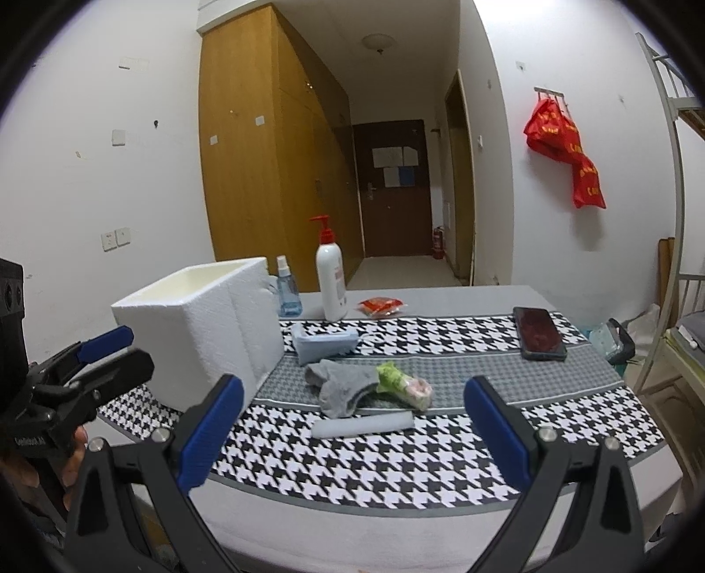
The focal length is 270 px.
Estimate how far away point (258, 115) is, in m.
1.277
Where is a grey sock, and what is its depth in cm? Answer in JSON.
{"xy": [344, 386], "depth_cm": 30.2}
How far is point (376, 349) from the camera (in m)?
0.419
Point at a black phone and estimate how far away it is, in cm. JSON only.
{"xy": [540, 333], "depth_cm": 36.5}
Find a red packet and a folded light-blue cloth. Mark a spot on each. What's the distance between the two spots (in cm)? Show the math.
Red packet: pixel (381, 306), depth ≈ 50.8 cm
Folded light-blue cloth: pixel (324, 344), depth ≈ 38.8 cm
Offset across the image ≈ 10.8 cm
Depth offset = 50.8 - 38.8 = 12.0 cm
Total distance = √(offset across the image² + depth offset²) = √(10.8² + 12.0²) = 16.1 cm
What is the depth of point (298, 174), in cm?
170.1
